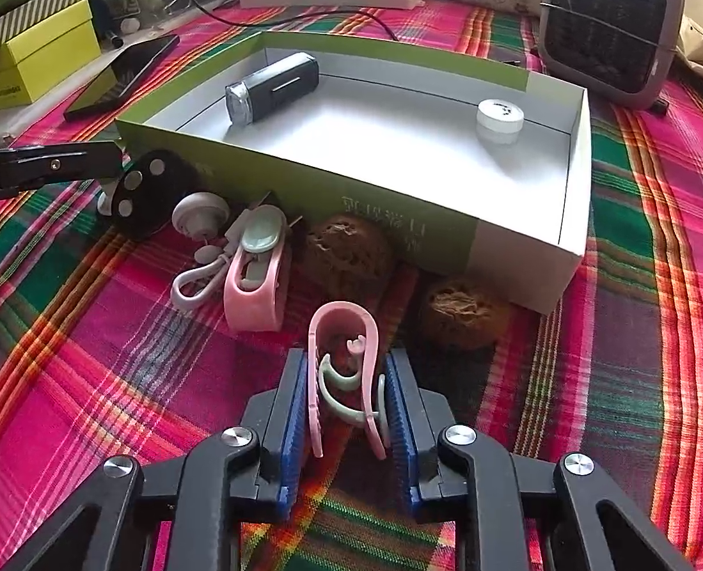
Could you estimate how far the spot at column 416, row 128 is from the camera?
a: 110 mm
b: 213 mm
b
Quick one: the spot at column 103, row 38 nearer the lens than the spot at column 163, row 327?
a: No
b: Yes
a
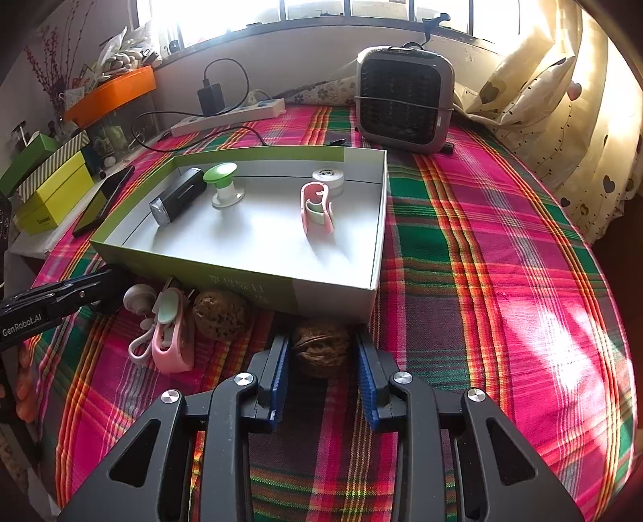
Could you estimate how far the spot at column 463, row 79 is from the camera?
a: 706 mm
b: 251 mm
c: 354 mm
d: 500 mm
c
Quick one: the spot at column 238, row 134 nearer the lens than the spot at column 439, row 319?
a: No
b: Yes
a
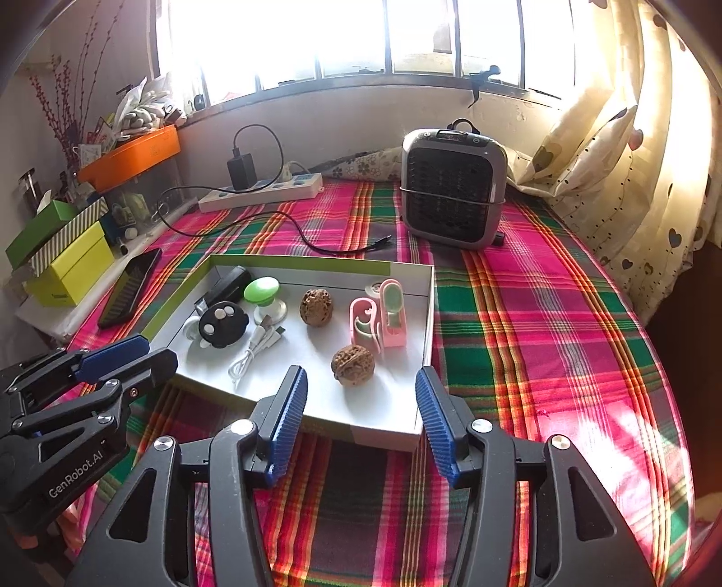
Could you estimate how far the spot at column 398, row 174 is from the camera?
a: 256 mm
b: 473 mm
b
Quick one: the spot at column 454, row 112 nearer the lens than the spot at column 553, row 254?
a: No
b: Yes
a
